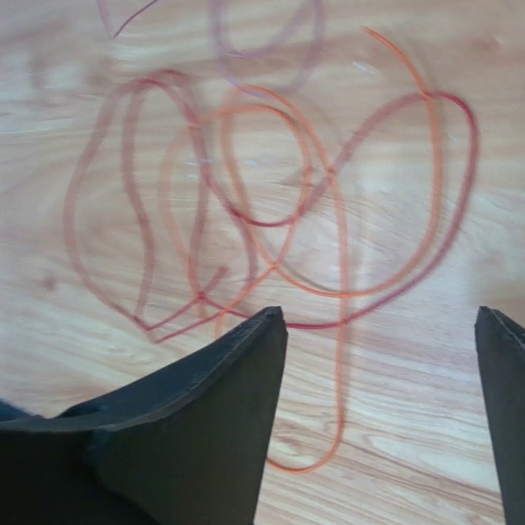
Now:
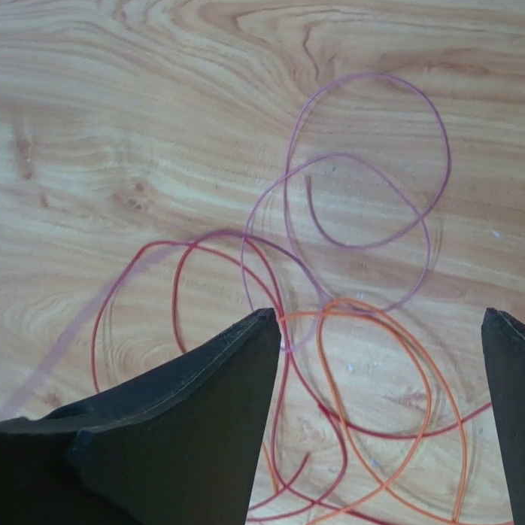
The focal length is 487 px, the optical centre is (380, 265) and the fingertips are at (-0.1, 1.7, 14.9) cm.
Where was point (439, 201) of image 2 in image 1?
out of view
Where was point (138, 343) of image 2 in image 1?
[104, 202]
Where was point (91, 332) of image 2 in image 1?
[73, 206]
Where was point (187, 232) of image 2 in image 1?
[135, 86]
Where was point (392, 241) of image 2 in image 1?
[283, 31]
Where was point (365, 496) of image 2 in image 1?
[274, 297]
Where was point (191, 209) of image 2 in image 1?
[137, 65]
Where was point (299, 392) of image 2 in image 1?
[215, 205]
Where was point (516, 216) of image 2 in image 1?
out of view
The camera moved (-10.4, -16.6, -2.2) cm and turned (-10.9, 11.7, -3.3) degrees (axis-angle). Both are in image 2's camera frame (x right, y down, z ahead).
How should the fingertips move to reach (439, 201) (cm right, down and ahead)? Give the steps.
Match in image 1: out of view, so can't triangulate
Estimated depth ≈ 22.6 cm
Right of the camera = (x − centre x) × depth / focal length = (439 − 380) × 22.6 / 487 = 2.7 cm
Down from the camera = (y − centre y) × depth / focal length = (201 − 265) × 22.6 / 487 = -3.0 cm
Offset = (right, down, depth) − fingertips = (2.7, -3.0, 22.6) − (-0.1, 1.7, 14.9) = (2.8, -4.7, 7.7) cm
Is that point where the fingertips would close? no
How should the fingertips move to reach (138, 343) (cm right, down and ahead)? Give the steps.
Match in image 1: (104, 202)
Lens distortion: small
Without the rotation = (104, 202) rotated by (10.9, -11.7, 3.3) degrees = (-59, 62)
Parallax in y = 62 − 343 = -281 px
Pixels from centre = 62 − 265 = -203 px
Depth = (focal length × move down − pixels from centre × move ahead) / parallax = (487 × (-16.6) − (-203) × (-2.2)) / (-281) = (-8084.2 − 446.6) / (-281) = -8530.8 / (-281) = 30.4 cm
Right of the camera ≈ -15.3 cm
Down from the camera ≈ 4.9 cm
Offset = (right, down, depth) − fingertips = (-15.3, 4.9, 30.4) − (-0.1, 1.7, 14.9) = (-15.2, 3.2, 15.5) cm
Is that point where the fingertips would close? no
